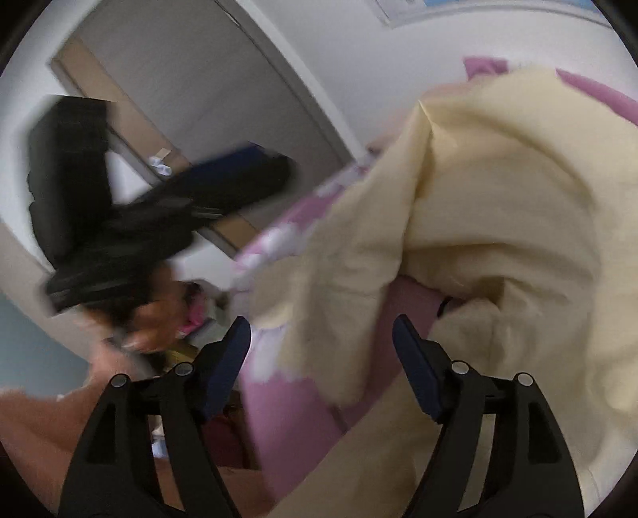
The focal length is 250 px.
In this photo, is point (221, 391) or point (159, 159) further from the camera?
point (159, 159)

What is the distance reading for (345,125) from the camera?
0.974 m

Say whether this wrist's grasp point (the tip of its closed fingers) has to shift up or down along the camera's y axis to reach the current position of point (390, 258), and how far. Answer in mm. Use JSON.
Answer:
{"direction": "up", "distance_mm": 39}

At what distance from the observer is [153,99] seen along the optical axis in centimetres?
68.7

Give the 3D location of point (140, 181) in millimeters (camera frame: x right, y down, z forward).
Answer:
(-861, -393, 881)

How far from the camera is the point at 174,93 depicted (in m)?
0.695

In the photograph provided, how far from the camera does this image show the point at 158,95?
679 millimetres

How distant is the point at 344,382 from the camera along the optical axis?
11.6 centimetres

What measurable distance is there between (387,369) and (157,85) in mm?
1224

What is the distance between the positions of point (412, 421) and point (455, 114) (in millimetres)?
188

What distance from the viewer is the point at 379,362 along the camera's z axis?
0.392ft

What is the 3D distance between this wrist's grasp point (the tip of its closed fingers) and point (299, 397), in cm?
5.2

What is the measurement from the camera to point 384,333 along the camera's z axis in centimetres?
12.8

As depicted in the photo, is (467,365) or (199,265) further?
(199,265)

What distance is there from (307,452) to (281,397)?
0.043 meters

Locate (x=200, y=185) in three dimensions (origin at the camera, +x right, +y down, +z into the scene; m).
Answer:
(-0.046, -0.030, 0.082)

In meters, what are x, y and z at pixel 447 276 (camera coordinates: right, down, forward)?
(0.067, 0.007, 0.120)

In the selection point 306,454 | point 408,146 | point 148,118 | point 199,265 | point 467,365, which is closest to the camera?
point 467,365

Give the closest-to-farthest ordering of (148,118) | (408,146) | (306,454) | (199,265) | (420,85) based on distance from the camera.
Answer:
1. (306,454)
2. (408,146)
3. (420,85)
4. (148,118)
5. (199,265)

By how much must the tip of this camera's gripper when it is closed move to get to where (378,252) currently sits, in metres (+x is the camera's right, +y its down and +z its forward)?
(0.029, -0.043, 0.000)

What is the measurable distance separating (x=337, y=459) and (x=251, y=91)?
1116 mm

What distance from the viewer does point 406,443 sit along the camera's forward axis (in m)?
0.086

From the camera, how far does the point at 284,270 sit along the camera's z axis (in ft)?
0.683

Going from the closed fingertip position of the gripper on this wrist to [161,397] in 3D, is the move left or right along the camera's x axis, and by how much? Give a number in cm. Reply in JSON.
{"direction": "left", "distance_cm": 5.1}

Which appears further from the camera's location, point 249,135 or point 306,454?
point 249,135

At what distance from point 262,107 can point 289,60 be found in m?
0.246

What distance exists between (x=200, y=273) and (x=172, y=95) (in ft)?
2.981
